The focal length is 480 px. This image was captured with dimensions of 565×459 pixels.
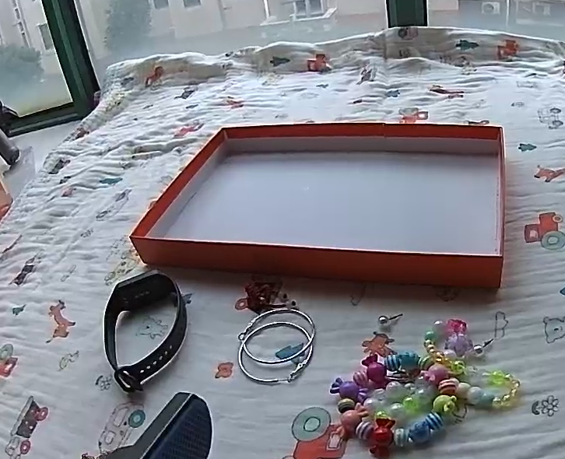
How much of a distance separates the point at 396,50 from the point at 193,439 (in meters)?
0.634

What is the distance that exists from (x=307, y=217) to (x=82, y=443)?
255mm

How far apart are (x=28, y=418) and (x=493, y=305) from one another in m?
0.348

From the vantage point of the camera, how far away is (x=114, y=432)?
0.281m

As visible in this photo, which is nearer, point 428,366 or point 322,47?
point 428,366

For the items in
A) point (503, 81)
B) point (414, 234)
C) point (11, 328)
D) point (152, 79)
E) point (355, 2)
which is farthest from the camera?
point (152, 79)

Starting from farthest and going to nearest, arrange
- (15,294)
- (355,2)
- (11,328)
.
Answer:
1. (355,2)
2. (15,294)
3. (11,328)

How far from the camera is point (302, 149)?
1.659ft

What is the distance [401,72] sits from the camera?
605 millimetres

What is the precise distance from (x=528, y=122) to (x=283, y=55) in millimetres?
385

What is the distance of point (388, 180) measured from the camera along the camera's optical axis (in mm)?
427

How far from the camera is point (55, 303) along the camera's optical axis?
407mm

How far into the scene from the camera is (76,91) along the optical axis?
845 mm

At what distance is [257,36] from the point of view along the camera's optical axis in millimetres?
739

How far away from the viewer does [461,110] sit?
0.508m

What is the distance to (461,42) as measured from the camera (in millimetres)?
605

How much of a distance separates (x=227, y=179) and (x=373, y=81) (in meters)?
0.245

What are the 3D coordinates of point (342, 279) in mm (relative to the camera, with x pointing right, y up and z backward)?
(43, -36, -341)

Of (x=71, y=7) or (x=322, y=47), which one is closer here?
(x=322, y=47)

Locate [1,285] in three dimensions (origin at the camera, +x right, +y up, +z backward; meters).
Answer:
(-0.315, -0.053, -0.460)

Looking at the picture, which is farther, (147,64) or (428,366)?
(147,64)

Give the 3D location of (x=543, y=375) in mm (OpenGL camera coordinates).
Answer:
(147, -85, -236)

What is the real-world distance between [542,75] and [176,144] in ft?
1.581
